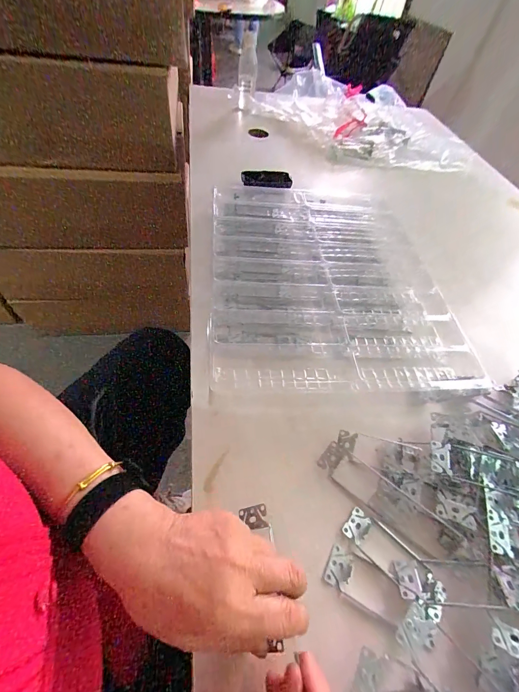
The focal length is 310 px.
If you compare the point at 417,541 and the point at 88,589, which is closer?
the point at 88,589

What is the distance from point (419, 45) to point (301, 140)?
5.251 ft

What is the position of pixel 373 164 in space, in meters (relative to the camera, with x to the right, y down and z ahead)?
(0.308, -0.489, 0.838)

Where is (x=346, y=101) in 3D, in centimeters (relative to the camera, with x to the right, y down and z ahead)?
(25.1, -70.9, 90.1)

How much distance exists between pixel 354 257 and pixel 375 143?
523 mm

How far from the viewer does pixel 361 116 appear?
3.045 feet

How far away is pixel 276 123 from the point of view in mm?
944

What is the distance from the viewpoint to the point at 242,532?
25.0cm

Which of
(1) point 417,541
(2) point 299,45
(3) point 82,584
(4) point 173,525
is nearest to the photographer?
(4) point 173,525

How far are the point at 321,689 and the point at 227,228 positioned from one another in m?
0.54

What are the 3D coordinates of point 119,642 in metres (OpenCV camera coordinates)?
(-0.120, 0.254, 0.267)

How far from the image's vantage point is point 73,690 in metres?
0.24

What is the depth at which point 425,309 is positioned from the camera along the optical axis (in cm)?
49.4

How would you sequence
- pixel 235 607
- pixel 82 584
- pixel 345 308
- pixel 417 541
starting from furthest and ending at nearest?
pixel 345 308, pixel 417 541, pixel 82 584, pixel 235 607

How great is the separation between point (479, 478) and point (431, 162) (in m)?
0.84

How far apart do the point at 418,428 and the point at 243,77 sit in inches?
37.21

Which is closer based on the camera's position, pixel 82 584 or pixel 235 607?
pixel 235 607

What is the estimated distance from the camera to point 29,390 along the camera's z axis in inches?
11.83

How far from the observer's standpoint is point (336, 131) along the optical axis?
86.7 cm

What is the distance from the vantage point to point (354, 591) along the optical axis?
0.29 meters

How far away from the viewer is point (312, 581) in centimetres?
29.3

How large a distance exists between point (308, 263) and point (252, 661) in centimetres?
47.0

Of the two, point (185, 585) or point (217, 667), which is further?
point (217, 667)
